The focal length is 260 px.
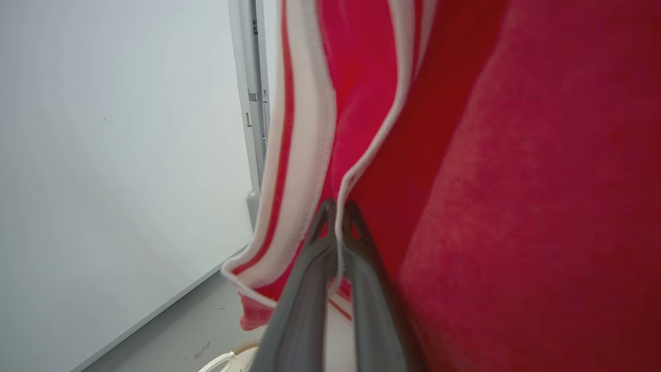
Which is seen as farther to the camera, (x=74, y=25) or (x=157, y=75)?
(x=157, y=75)

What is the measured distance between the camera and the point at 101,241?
0.438 metres

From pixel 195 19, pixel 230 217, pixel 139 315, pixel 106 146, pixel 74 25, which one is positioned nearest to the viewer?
pixel 74 25

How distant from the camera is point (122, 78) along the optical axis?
0.397 m

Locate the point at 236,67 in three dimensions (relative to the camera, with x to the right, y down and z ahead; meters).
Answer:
(-0.212, -0.264, 0.566)

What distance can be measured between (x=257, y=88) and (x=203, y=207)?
1.134 ft

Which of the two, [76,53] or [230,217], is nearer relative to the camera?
[76,53]

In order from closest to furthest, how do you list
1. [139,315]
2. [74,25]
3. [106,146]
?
[74,25], [106,146], [139,315]

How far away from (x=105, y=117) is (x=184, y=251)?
33.1 cm

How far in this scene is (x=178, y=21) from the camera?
438 mm

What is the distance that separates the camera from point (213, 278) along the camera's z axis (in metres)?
0.756

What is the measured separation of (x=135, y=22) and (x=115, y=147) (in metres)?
0.204

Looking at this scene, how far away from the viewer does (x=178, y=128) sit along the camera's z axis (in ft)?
1.642

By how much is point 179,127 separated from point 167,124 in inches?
0.91

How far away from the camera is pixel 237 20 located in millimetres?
529

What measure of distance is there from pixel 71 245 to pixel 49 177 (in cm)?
11.9

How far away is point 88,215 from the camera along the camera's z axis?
1.352 feet

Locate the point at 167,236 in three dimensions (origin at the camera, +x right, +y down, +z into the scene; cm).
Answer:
(-35.5, 11.3, 54.4)

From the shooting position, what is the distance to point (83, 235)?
1.357 feet

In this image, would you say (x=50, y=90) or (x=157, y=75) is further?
(x=157, y=75)

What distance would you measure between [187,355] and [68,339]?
0.229m

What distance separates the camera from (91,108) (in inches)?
14.82

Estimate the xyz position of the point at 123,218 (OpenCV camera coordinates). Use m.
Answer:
(-0.385, 0.063, 0.460)
